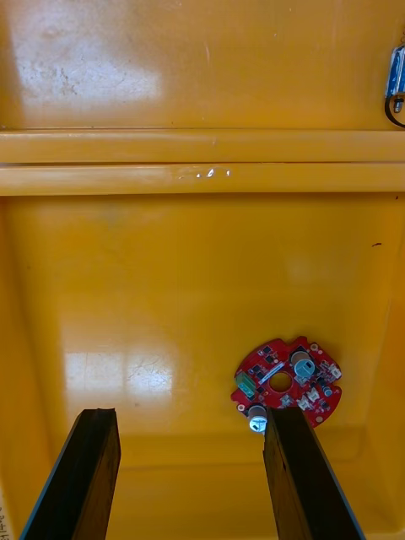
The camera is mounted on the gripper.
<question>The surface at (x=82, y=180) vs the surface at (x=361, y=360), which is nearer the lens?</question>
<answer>surface at (x=82, y=180)</answer>
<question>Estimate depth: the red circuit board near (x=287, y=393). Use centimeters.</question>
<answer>28.6</answer>
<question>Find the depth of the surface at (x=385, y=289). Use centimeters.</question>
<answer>26.8</answer>
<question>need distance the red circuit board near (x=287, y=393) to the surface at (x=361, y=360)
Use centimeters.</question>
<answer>7.2</answer>
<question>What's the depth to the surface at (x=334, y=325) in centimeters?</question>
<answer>27.7</answer>
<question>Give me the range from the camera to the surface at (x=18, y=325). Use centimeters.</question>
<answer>26.0</answer>
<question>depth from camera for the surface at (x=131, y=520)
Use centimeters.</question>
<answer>28.1</answer>
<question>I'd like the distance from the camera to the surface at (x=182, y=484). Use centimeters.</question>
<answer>30.8</answer>
